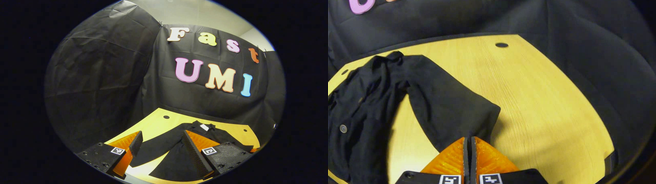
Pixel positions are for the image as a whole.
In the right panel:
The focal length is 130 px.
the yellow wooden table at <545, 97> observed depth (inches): 11
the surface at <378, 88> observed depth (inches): 11
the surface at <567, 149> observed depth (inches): 8
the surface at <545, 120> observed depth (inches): 10
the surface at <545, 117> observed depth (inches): 10
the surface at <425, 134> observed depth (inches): 8
